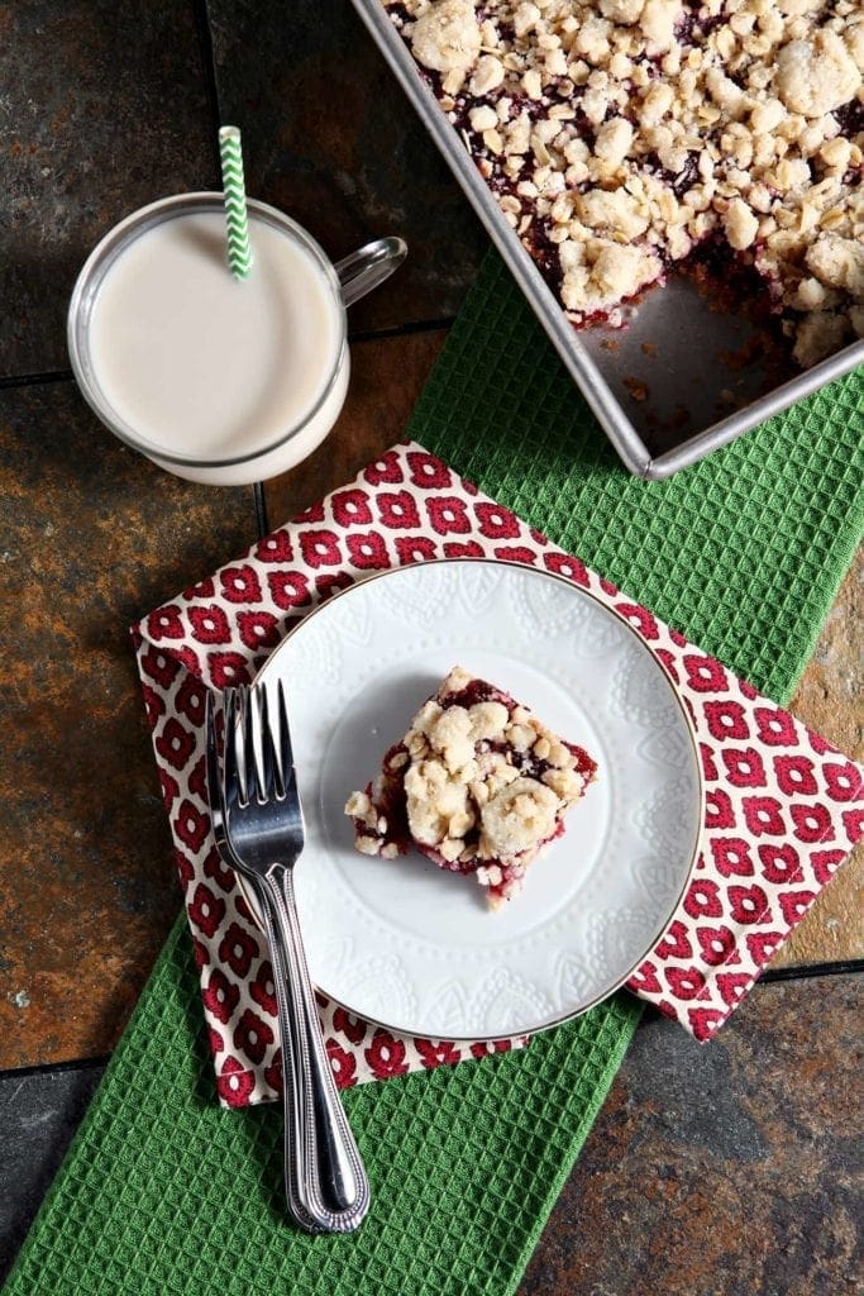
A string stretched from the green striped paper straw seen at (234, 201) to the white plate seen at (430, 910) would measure 23.4 cm.
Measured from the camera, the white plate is 60.1 cm away.
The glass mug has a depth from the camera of 58.6 cm.
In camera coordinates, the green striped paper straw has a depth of 56.0 cm.
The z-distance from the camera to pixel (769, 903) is 60.8 cm.
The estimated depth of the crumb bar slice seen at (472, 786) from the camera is 58.1 cm.
